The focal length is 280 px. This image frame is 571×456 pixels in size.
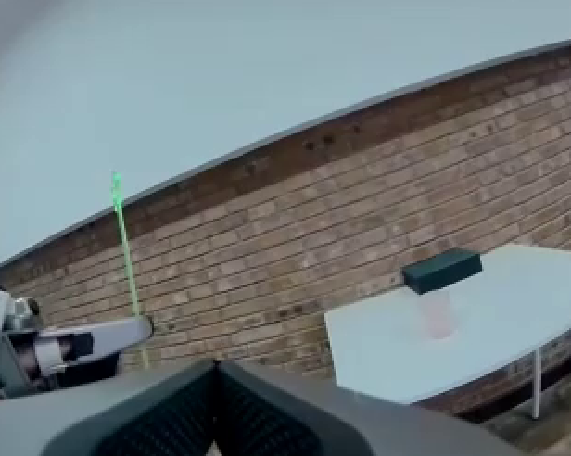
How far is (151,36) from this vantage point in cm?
95.5

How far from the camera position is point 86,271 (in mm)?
1158

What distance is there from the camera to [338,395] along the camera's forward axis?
3.25 inches

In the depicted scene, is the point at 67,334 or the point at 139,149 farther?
the point at 139,149

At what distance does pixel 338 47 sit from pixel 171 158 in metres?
0.74

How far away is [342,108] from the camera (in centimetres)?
93.0

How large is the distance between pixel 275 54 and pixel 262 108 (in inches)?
8.51

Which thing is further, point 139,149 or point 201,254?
point 201,254

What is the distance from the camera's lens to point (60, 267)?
117.1cm

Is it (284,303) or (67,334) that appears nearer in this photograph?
(67,334)

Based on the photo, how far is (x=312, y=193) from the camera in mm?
1081

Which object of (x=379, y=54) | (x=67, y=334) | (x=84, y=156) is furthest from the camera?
(x=84, y=156)

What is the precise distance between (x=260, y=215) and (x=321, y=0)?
0.87m

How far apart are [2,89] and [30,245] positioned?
1.00 m

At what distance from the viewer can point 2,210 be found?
3.405ft

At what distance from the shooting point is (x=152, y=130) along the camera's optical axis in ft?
3.18

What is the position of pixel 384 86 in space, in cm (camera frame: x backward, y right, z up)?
(-91.7, 35.6, 48.1)

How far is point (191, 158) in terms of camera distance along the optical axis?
964mm

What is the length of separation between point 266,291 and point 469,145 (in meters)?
0.99

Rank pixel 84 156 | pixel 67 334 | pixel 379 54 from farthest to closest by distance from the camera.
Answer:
pixel 84 156 → pixel 379 54 → pixel 67 334

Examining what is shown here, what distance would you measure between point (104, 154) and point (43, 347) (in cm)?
107.6

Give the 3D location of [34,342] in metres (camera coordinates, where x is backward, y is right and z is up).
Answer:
(-0.158, -0.195, -0.095)

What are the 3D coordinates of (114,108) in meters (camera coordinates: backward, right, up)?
(-0.976, -0.701, 0.515)
